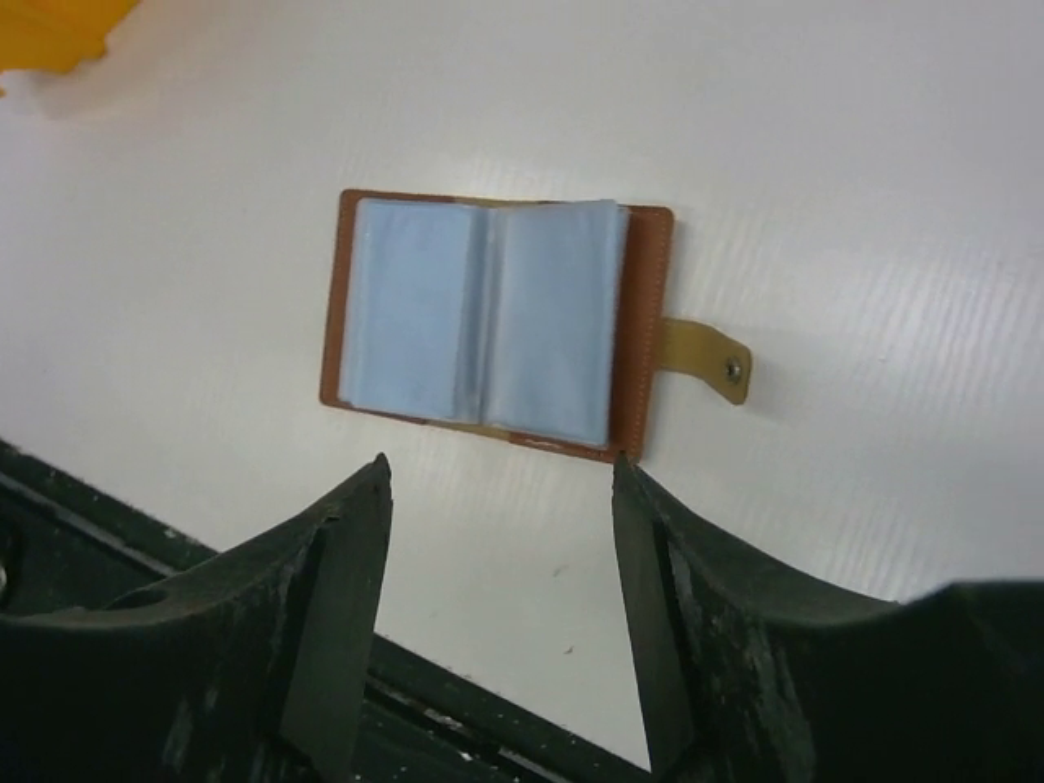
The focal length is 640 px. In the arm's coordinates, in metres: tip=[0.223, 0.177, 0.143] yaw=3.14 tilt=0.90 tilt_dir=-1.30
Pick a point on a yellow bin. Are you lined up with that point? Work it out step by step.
Yellow bin: at (44, 33)
Going straight down, the gripper lands at: (602, 440)
Offset right in the image ~ -0.281 m
Offset up in the image ~ 0.204 m
Image right, in the arm's axes = (cos(yaw), sin(yaw)) = (cos(3.14), sin(3.14)) = (-1.000, 0.002)
Image up, in the arm's axes = (-sin(yaw), cos(yaw)) = (-0.002, -1.000)
Move = offset right * image right + offset up * image up = -0.281 * (-1.000, 0.002) + 0.204 * (-0.002, -1.000) = (0.281, -0.205) m
New position = tip + move = (0.223, 0.177) + (0.281, -0.205) = (0.504, -0.028) m
Length of the move = sqrt(0.281**2 + (-0.205)**2) = 0.348 m
Lined up (within 0.02 m)? 0.348 >= 0.02, so no
